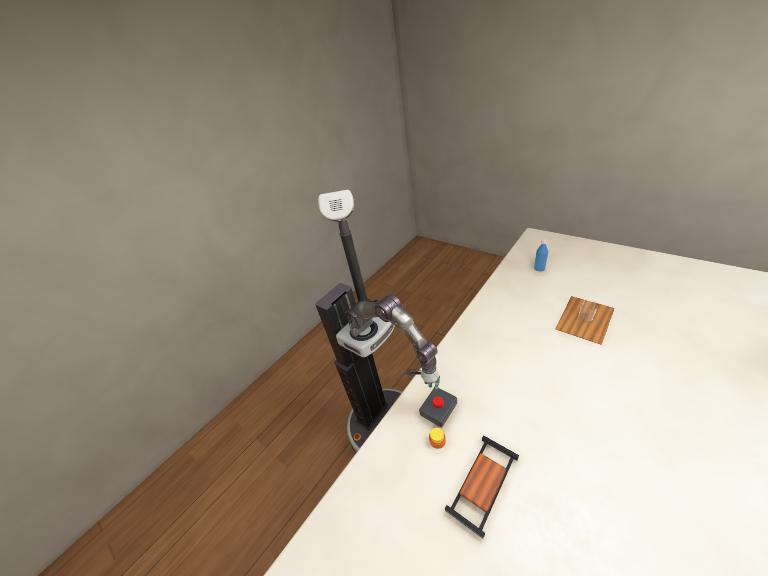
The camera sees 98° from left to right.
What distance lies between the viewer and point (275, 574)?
1162 millimetres

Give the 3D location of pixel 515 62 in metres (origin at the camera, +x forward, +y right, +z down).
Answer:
(2.686, 1.065, -1.826)

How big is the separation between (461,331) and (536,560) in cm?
102.5

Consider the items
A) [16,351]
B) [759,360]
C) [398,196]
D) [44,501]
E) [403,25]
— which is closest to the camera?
[759,360]

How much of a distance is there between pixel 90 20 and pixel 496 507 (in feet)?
9.107

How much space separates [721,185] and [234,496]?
4.057 m

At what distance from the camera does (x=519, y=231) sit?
3546 millimetres

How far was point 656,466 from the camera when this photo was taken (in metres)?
1.232

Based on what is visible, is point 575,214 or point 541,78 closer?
point 541,78

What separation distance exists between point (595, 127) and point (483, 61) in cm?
107.4

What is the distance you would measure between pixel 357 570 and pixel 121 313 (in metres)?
1.941

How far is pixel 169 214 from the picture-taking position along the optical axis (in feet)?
6.831

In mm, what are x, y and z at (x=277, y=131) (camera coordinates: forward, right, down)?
(2488, -799, -1174)

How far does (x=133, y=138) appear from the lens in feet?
6.015

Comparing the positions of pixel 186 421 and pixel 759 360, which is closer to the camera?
pixel 759 360

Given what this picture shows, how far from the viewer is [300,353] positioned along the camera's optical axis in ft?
10.454

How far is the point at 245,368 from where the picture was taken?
2.897 meters

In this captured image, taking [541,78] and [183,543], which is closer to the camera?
[183,543]

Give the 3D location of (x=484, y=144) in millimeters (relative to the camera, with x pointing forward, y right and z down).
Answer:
(3228, 978, -1397)

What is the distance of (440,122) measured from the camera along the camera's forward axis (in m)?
3.370

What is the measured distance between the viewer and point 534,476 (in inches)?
49.95

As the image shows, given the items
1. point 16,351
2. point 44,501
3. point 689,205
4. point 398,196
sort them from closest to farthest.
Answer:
point 16,351 → point 44,501 → point 689,205 → point 398,196

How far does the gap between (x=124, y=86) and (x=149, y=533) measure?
2.709m
